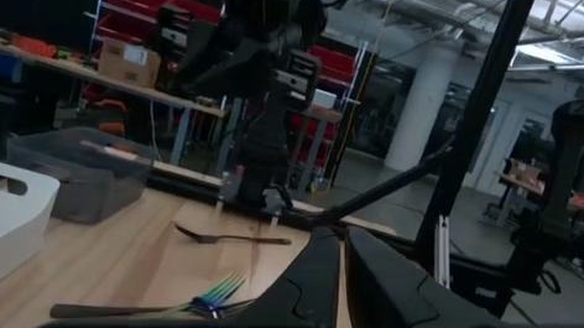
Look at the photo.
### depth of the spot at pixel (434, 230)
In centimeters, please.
76.9 cm

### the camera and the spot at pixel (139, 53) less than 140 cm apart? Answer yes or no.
no

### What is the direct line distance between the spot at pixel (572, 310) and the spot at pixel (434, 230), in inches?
142.7 in

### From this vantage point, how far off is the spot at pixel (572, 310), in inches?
133.3 in

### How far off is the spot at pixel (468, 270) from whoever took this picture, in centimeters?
78.9 cm

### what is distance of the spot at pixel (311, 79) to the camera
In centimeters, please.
40.7 cm

